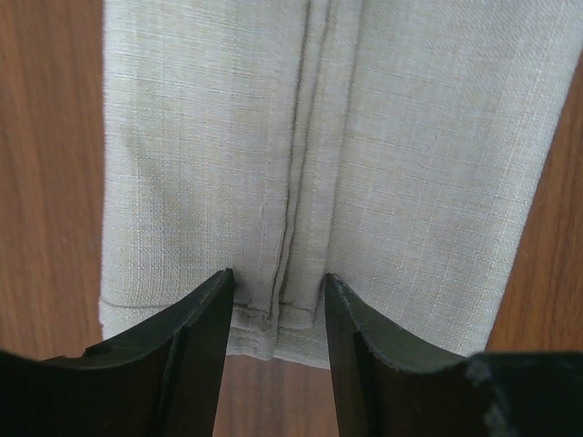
In camera coordinates, the napkin near (228, 137) has a depth of 142 mm.
The spot at pixel (255, 140) is at a depth of 142 mm.
From the lens, the spot at pixel (257, 333) is about 158 mm away.
In this image, the depth of the spot at pixel (408, 79) is roughly 135 mm.
The camera sees the spot at pixel (425, 177) at a depth of 143 mm.
Looking through the camera, the spot at pixel (102, 169) is about 153 mm away.
Measured from the camera, the spot at pixel (323, 180) is 145 mm away.
